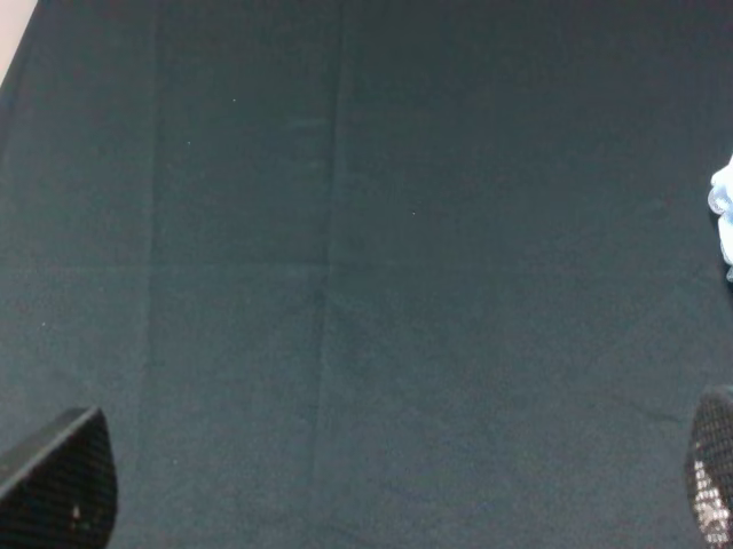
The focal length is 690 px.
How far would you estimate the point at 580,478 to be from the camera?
345 millimetres

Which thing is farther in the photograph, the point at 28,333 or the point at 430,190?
the point at 430,190

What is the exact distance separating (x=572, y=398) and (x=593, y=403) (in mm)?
11

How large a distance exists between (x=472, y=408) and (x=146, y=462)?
0.544 feet

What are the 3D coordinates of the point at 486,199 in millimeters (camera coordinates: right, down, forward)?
(74, -44, 431)

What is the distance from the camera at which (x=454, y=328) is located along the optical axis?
0.385 meters

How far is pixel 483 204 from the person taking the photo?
42.9cm

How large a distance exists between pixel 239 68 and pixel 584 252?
26.3 centimetres

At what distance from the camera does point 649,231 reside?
0.420m

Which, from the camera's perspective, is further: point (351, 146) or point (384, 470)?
point (351, 146)

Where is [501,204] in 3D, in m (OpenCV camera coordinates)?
(0.083, -0.041, 0.429)

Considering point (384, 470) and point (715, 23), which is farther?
point (715, 23)

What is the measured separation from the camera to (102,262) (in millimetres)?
405

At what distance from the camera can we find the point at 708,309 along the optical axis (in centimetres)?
39.3

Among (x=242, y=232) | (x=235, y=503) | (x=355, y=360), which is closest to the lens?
(x=235, y=503)

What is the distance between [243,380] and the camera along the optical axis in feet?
1.208

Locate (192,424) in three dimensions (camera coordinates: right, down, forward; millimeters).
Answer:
(-88, 78, 355)

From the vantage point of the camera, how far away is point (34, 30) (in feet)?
1.648

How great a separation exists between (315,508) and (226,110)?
0.874 feet

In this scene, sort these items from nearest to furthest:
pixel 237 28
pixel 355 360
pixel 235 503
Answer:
1. pixel 235 503
2. pixel 355 360
3. pixel 237 28

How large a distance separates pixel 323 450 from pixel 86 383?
5.09 inches

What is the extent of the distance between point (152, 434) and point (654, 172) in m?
0.335

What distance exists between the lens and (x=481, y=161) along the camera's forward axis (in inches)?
17.59
